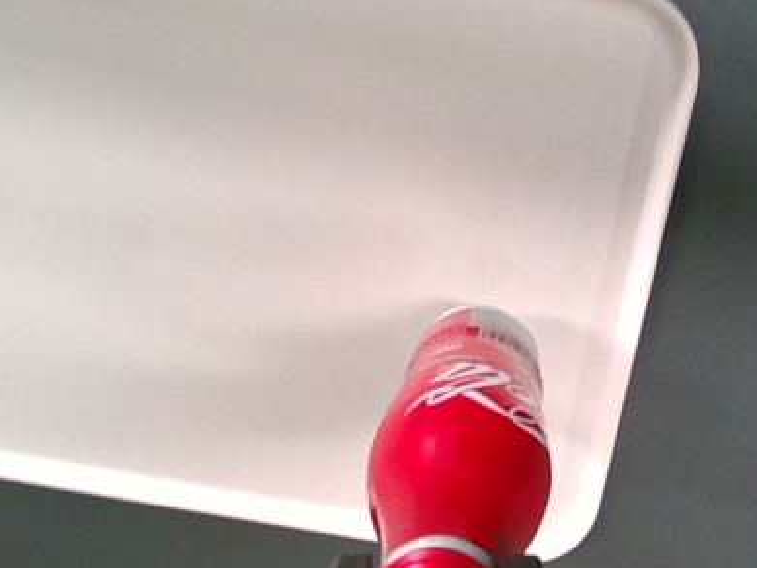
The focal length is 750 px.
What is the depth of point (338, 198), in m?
0.328
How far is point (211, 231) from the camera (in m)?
0.329
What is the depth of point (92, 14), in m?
0.309
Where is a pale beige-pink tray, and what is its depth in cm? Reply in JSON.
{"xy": [135, 200], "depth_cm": 32.5}
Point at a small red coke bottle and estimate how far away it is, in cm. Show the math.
Pixel: (459, 461)
Edges: (371, 513), (542, 515)
Size in pixels = sqrt((542 - 371)^2 + (515 - 513)^2) = 171 px
Actual size: about 4.0 cm
Depth = focal length * actual size / size in pixels = 750 * 4.0 / 171 = 17.5 cm
